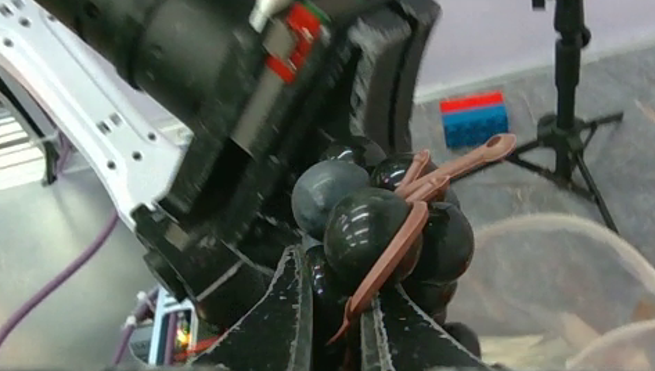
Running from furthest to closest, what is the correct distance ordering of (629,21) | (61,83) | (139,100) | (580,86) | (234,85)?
(629,21) → (580,86) → (139,100) → (61,83) → (234,85)

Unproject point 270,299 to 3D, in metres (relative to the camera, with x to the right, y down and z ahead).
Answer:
(-0.010, 0.020, 0.108)

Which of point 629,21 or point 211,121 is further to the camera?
point 629,21

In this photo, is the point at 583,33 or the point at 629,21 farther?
the point at 629,21

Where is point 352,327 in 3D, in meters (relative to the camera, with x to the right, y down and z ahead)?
(0.005, 0.027, 0.112)

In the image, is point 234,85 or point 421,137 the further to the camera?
point 421,137

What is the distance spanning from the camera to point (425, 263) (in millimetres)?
116

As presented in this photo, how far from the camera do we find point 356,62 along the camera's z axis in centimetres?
16.0

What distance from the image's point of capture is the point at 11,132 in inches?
33.45

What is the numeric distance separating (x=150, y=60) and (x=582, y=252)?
412 mm

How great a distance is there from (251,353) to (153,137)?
1.222 feet

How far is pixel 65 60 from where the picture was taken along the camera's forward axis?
42.4 cm

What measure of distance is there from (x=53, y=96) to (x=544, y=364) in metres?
0.40

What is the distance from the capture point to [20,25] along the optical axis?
421 millimetres

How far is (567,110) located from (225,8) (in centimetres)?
37.1

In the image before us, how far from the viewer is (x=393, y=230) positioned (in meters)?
0.11

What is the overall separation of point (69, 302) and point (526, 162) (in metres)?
0.46

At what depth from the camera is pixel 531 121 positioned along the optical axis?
61.1 cm

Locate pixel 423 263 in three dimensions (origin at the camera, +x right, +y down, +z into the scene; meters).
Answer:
(0.019, 0.015, 0.116)

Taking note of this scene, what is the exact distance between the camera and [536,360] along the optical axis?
0.43 m

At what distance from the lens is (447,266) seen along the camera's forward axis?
0.381ft

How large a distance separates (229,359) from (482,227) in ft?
1.57

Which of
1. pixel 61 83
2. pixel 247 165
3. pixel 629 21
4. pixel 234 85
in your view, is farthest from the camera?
pixel 629 21
